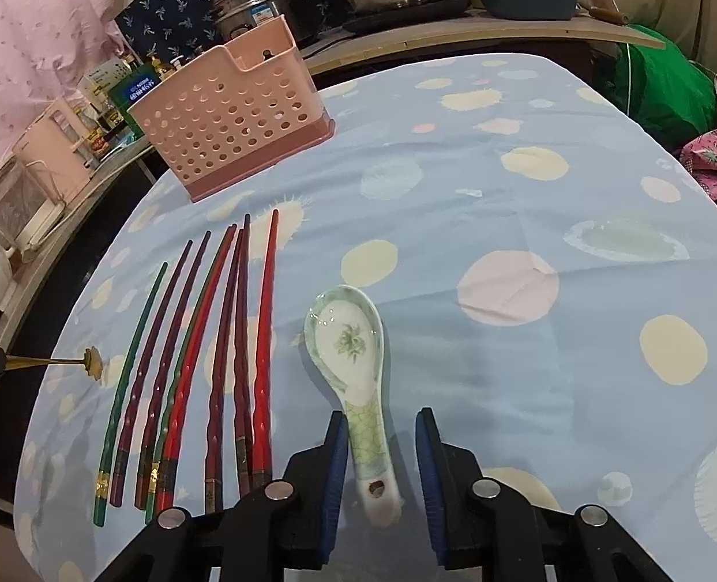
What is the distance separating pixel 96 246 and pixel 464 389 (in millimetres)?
818

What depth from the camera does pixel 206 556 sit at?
5.7 cm

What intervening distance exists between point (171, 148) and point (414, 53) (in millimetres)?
420

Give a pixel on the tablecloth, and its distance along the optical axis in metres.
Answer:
(525, 386), 0.127 metres

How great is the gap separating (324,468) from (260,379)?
100 mm

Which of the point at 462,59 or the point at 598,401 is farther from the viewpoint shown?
the point at 462,59

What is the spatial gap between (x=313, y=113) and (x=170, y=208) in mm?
229

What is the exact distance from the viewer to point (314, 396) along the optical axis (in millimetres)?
161

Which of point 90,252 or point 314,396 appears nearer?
point 314,396

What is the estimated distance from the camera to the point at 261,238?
0.263 m

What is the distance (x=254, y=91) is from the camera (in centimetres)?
29.7

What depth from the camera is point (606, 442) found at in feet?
0.327

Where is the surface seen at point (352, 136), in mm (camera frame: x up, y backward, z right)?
(151, -325, -7)

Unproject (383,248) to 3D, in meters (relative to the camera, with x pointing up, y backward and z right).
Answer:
(0.025, -0.205, 0.014)

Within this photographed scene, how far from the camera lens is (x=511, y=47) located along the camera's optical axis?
48.0 centimetres

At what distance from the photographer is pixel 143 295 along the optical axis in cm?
29.4

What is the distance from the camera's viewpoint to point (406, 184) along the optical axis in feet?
0.781

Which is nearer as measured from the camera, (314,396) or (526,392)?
(526,392)

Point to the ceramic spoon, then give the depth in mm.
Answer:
(353, 375), 150 mm
